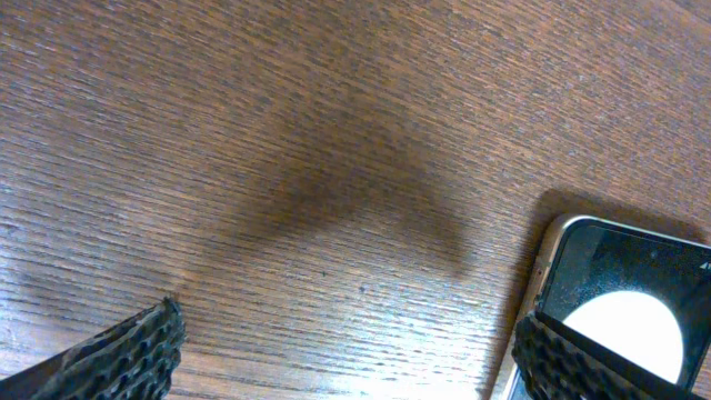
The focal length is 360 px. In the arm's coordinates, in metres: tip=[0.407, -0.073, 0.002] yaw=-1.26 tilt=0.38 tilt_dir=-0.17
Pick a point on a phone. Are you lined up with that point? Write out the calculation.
Phone: pixel (620, 281)
Going straight down, the gripper lands at: (345, 308)
Error right in the image ≈ 0.093 m
Error up in the image ≈ 0.004 m
Image right, in the arm's axes = (cos(yaw), sin(yaw)) = (cos(-1.26), sin(-1.26)) = (0.306, -0.952)
Image up, in the arm's axes = (-sin(yaw), cos(yaw)) = (0.952, 0.306)
Move = error right × image right + error up × image up = 0.093 × (0.306, -0.952) + 0.004 × (0.952, 0.306) = (0.032, -0.087) m
New position = tip + move = (0.407, -0.073) + (0.032, -0.087) = (0.439, -0.160) m
Distance to move = √(0.032² + (-0.087)²) = 0.093 m
Lined up (within 0.02 m)? 0.093 ≥ 0.02, so no
